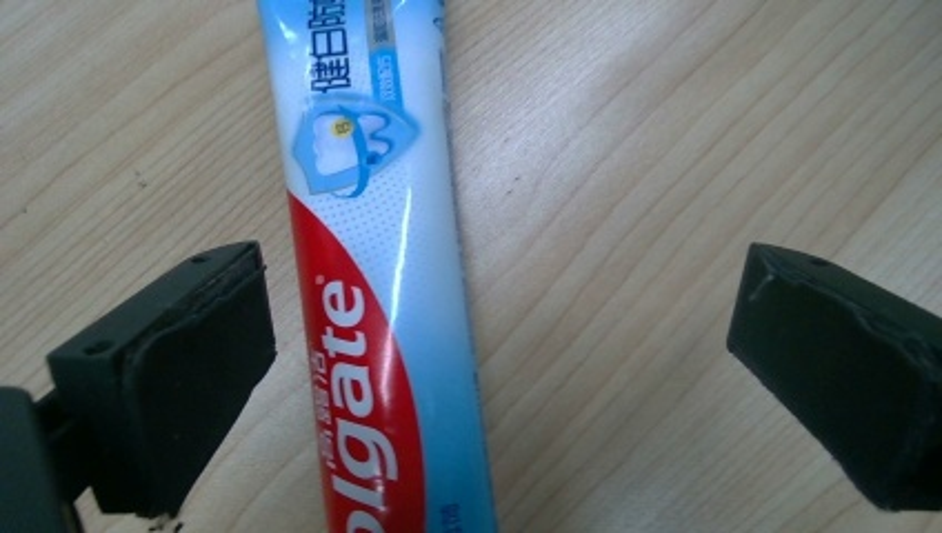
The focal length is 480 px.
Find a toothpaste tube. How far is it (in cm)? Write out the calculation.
Pixel: (381, 292)
Opposite edges: (299, 274), (460, 258)
Size in the image = sqrt((460 - 299)**2 + (274 - 258)**2) = 162 px
Actual size ~ 3.8 cm
Distance from the camera = focal length * actual size / size in the image = 480 * 3.8 / 162 = 11.3 cm
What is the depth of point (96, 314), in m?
0.14
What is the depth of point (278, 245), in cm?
13.9
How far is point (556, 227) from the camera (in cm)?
13.7
